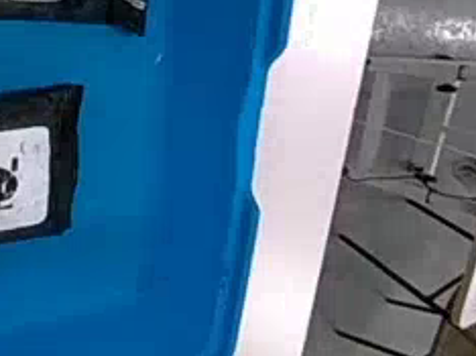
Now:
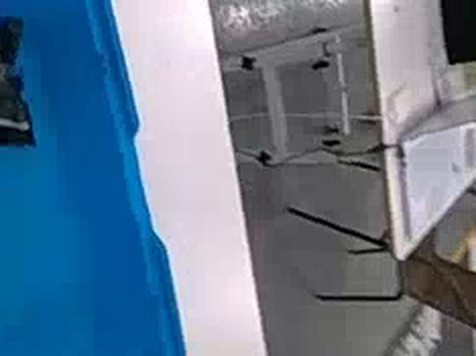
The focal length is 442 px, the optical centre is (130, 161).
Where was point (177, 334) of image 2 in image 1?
[234, 322]
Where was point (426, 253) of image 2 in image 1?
[474, 330]
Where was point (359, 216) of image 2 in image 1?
[413, 266]
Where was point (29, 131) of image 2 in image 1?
[143, 12]
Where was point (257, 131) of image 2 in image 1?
hidden
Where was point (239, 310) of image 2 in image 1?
[288, 318]
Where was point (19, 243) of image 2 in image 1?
[84, 150]
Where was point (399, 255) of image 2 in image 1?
[463, 322]
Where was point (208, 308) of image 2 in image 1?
[258, 304]
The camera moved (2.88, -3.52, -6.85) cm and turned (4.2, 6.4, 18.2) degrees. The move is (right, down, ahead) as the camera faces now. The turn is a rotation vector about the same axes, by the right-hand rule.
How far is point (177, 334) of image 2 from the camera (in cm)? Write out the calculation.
Same point in image 1: (234, 322)
Lens distortion: small
Corrected for the turn = (234, 322) rotated by (-4.2, -6.4, -18.2) degrees = (236, 321)
Parallax in x = 236 - 177 = 59 px
Pixels from centre = 236 - 130 = 106 px
Depth = (focal length * move right - pixels from centre * move ahead) / parallax = (442 * 2.88 - 106 * (-6.85)) / 59 = (1272.96 - (-726.1)) / 59 = 1999.06 / 59 = 33.9 cm
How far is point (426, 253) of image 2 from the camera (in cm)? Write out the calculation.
Same point in image 1: (474, 330)
Lens distortion: too large to triangulate
Depth ≈ 171.6 cm
